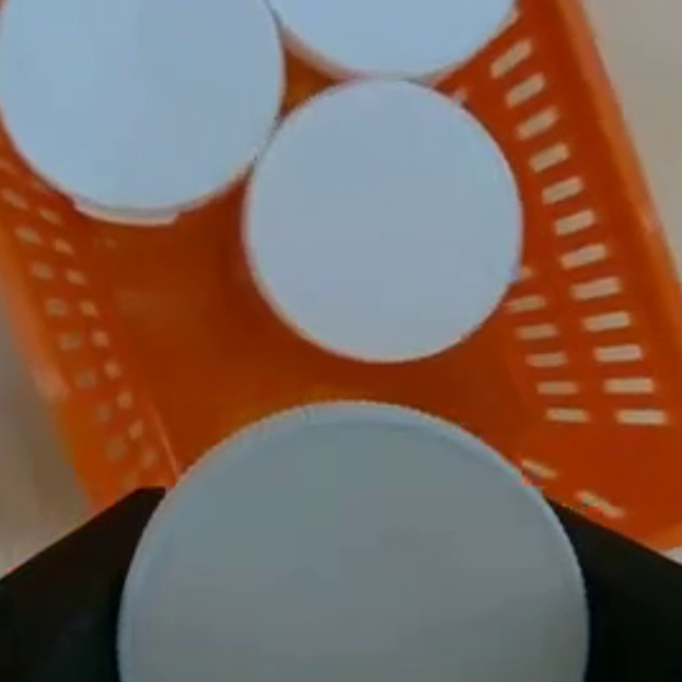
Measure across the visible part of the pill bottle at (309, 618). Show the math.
Actual span ≈ 4.4 cm
Edges: (118, 618), (589, 618)
Apparent span = 589 - 118 = 471 px
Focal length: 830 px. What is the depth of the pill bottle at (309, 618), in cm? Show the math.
Depth = focal length × actual span / apparent span = 830 × 4.4 / 471 = 7.8 cm
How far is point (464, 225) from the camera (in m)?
0.133
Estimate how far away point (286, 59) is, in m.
0.135
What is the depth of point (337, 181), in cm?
13.0
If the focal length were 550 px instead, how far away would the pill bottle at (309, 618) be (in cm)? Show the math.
Depth = focal length × actual span / apparent span = 550 × 4.4 / 471 = 5.1 cm
